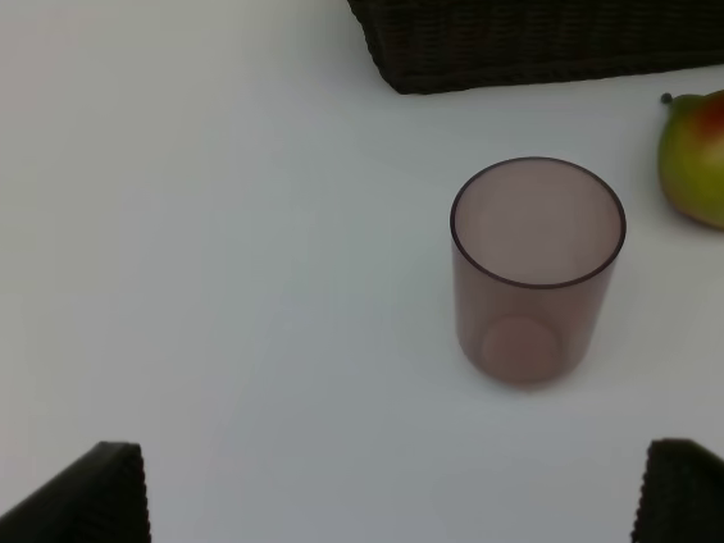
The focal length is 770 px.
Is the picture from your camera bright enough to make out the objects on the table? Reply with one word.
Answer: Yes
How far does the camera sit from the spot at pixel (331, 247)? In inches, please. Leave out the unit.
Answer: 16.3
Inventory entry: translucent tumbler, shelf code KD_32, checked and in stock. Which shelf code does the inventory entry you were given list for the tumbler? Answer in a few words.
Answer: Shelf code KD_32
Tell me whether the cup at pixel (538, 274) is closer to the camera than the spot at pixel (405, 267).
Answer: Yes
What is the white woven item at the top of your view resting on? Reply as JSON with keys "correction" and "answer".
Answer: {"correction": "the woven item is black, not white", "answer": "a pale, whitish surface"}
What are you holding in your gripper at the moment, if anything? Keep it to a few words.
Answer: Nothing, it's empty
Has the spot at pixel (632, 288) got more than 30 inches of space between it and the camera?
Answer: No
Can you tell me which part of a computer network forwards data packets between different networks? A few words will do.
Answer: A router
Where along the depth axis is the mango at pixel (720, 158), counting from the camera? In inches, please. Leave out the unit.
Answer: 13.9
